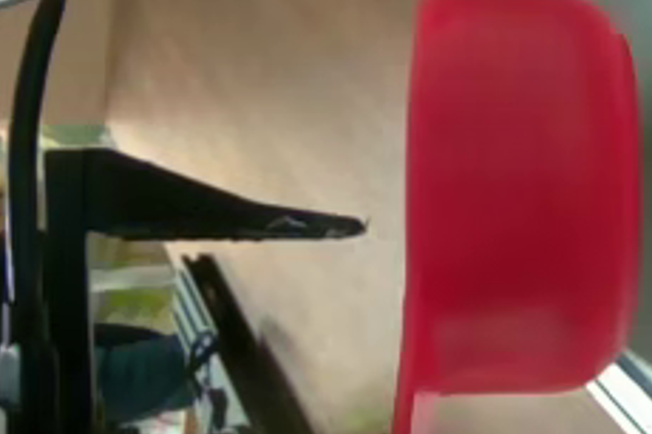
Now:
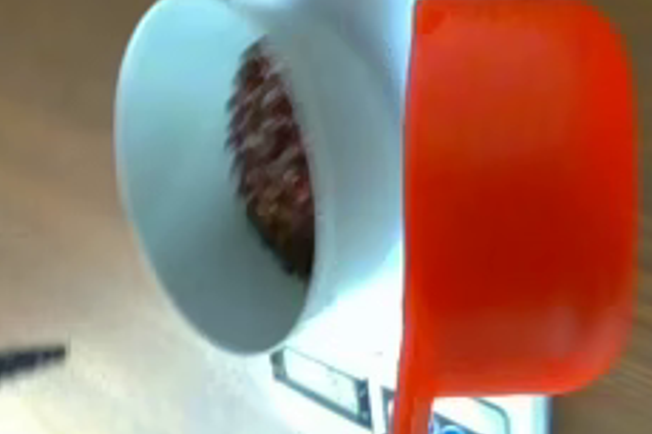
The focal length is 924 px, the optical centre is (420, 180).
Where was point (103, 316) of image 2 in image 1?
[361, 137]
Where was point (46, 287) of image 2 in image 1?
[302, 86]
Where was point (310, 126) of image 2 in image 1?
out of view
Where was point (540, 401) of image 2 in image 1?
out of view
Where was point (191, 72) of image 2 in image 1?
out of view
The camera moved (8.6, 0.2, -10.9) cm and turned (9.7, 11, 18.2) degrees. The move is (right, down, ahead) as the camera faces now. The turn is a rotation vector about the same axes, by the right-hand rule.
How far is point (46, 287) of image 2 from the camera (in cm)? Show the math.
Match in image 1: (302, 86)
Lens distortion: small
With the camera's turn undone = (302, 86) rotated by (-9.7, -11, -18.2) degrees = (118, 313)
Parallax in x = 118 − 46 = 72 px
Pixels from centre = 118 − 420 = -302 px
Depth = (focal length × move right − pixels from centre × move ahead) ÷ parallax = (924 × 8.6 − (-302) × (-10.9)) ÷ 72 = (7946.4 − 3291.8) ÷ 72 = 4654.6 ÷ 72 = 64.6 cm
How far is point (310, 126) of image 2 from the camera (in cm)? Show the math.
Match in image 1: out of view, so can't triangulate
Depth by eye ≈ 25.6 cm
